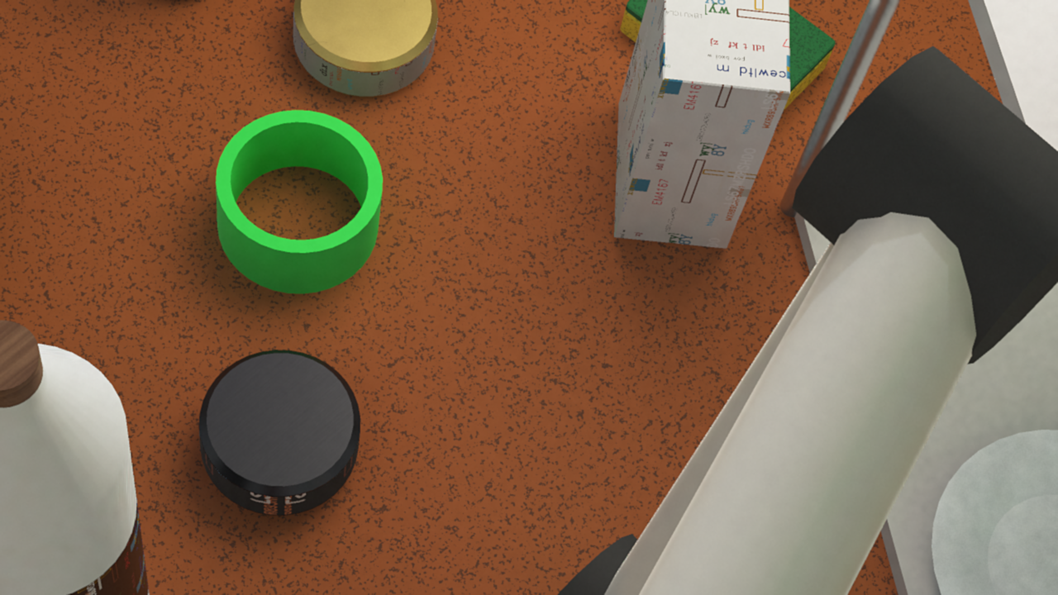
Input: Of the two, the box @ (698,116) and the spot at pixel (1049,31), which one is farther back?
Output: The box @ (698,116)
Input: What distance separates the box @ (698,116) from the spot at pixel (859,583) in centimeters?
Output: Approx. 26.8 cm
Input: From the camera, how far is the can @ (279,432) in centimeters?
Output: Approx. 109.5 cm
Input: distance camera the spot at pixel (666,219)
I need it in centimeters.
Output: Approx. 119.2 cm
Input: What's the camera depth reading for the spot at pixel (859,583) in centimeters?
Output: Approx. 113.1 cm
Input: Give the depth of the spot at pixel (798,180) relative to the camera. I need it in centimeters.
Output: Approx. 120.2 cm
Input: How far would I have to move to get from the can @ (279,432) to the spot at pixel (1049,31) in a straight line in centimeters?
Output: Approx. 44.1 cm
Input: Estimate how far from the lens the spot at pixel (264,459) is. I need it in centimeters.
Output: Approx. 108.7 cm
